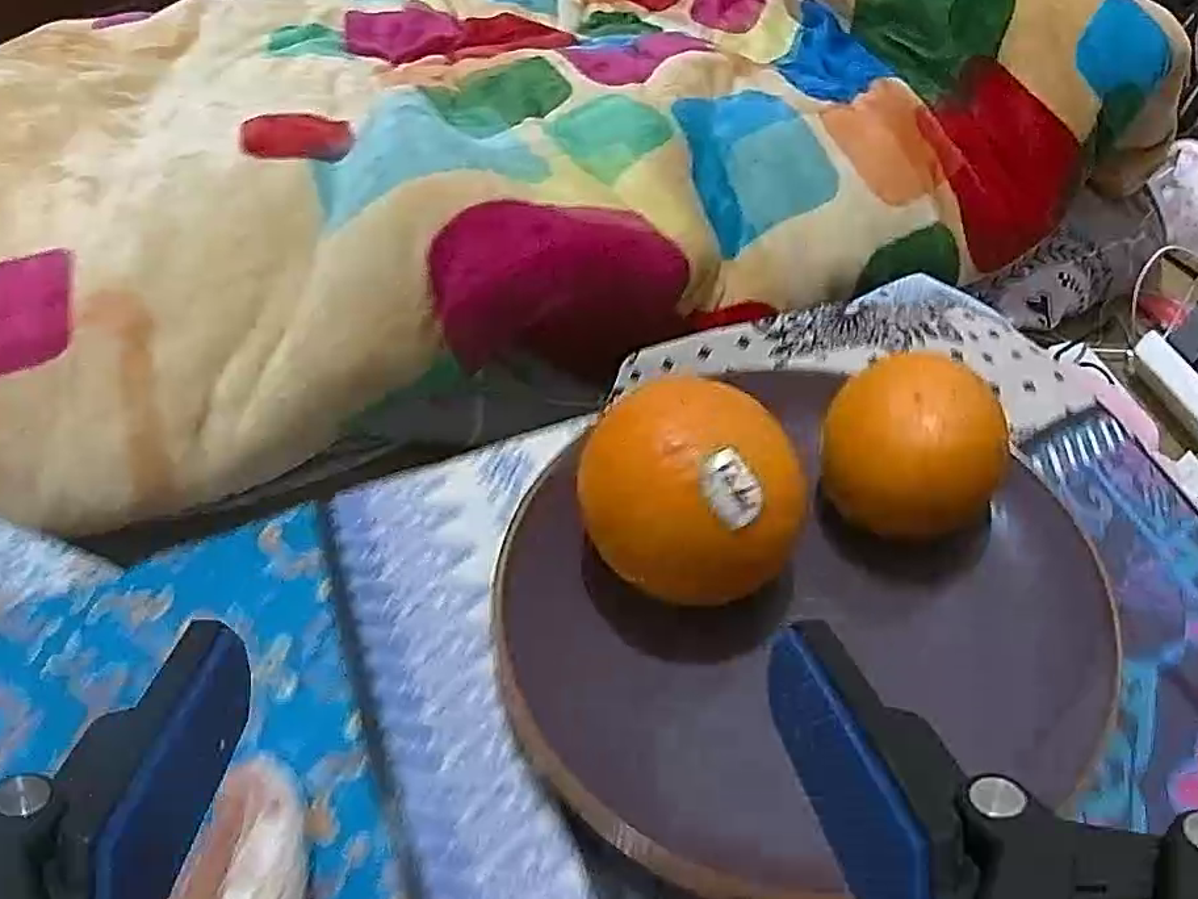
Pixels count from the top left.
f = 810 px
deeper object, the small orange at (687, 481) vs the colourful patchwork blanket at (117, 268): The colourful patchwork blanket.
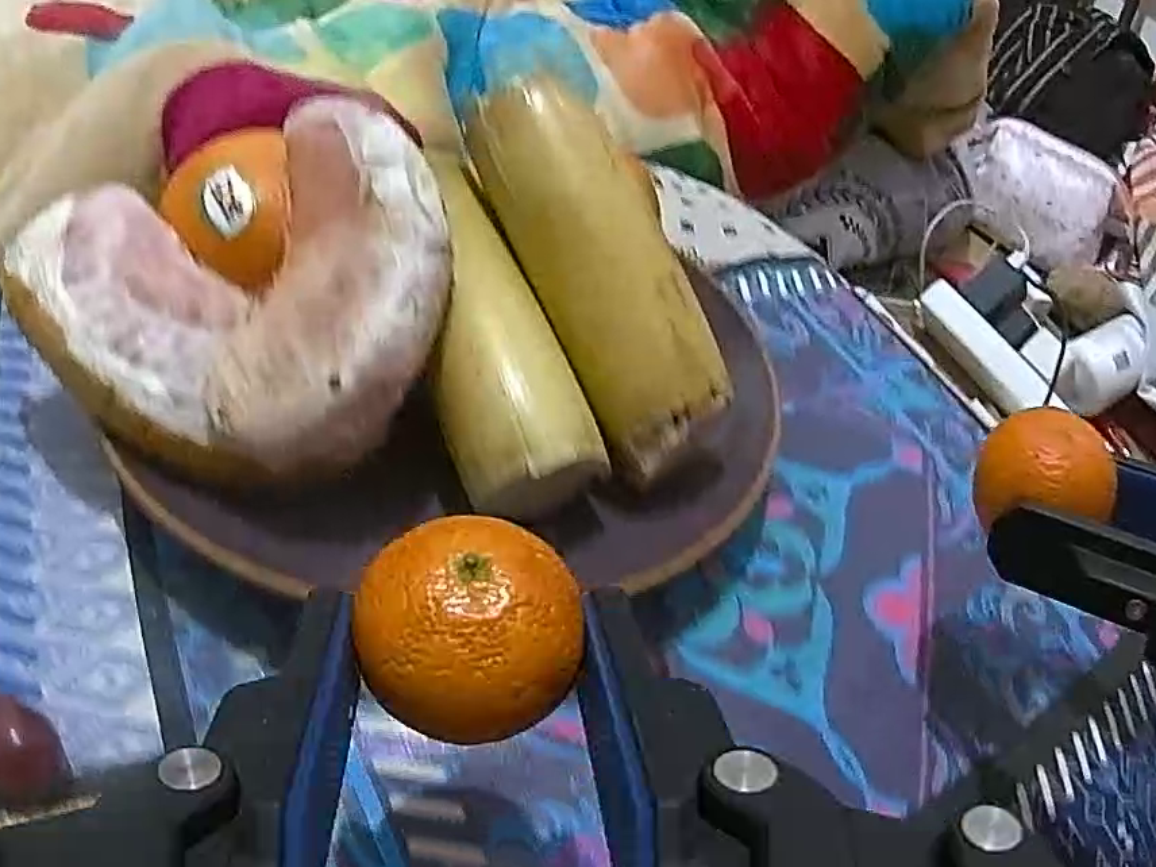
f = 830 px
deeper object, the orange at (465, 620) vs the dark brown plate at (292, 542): The dark brown plate.
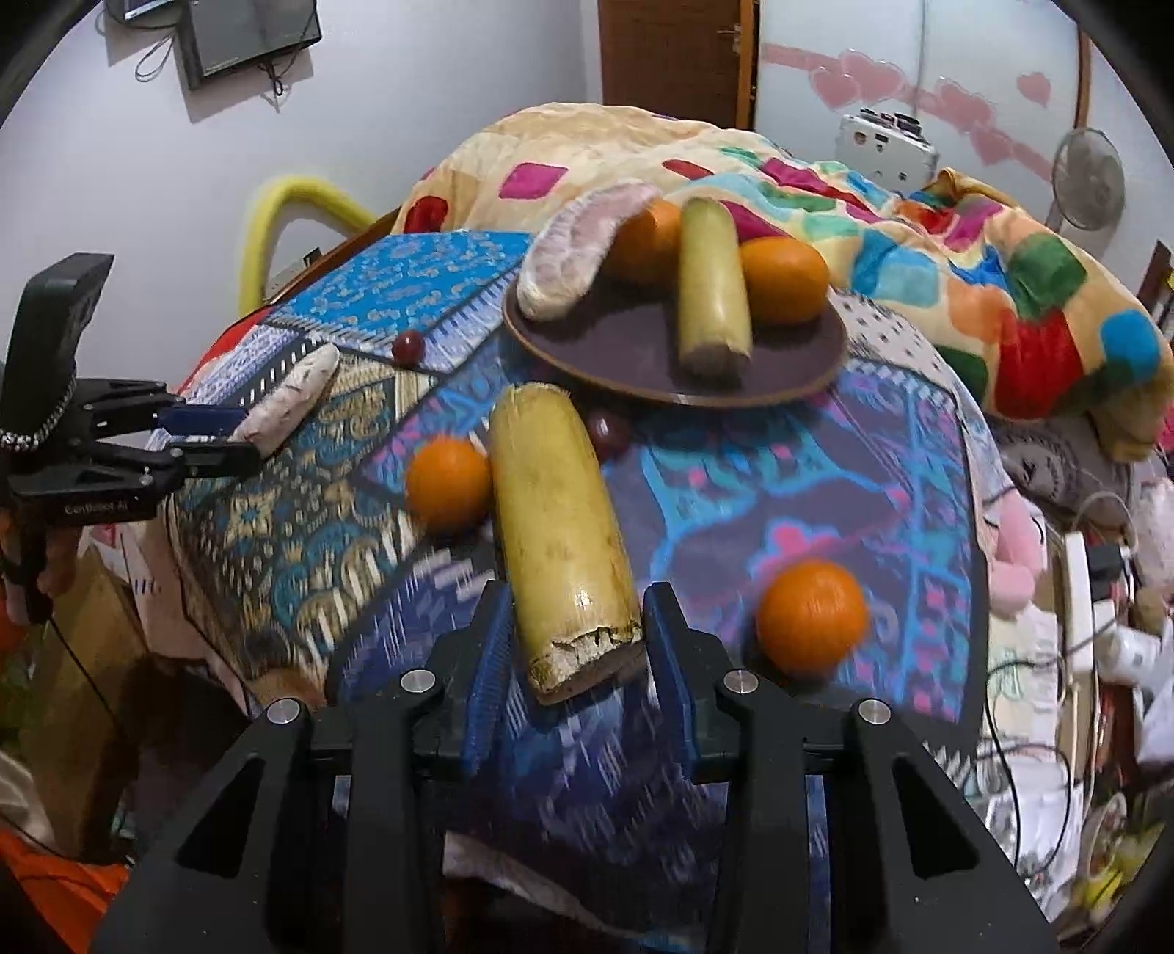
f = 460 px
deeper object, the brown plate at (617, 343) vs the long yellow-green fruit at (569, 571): The brown plate.
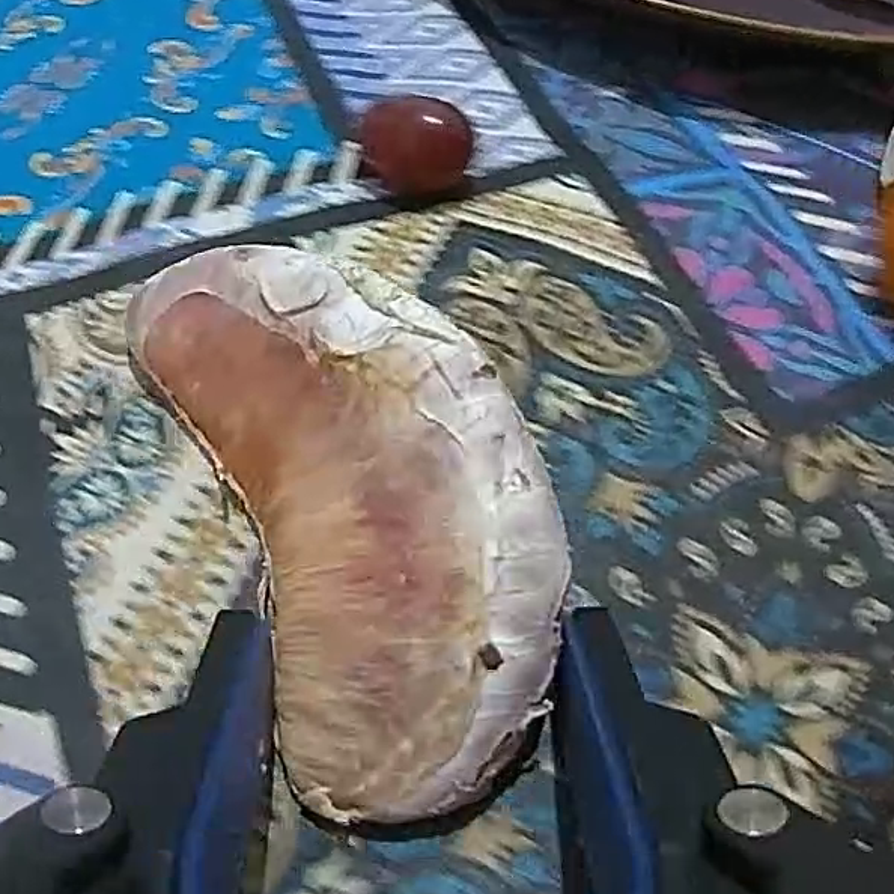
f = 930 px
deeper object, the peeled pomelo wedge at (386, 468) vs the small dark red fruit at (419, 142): The small dark red fruit.
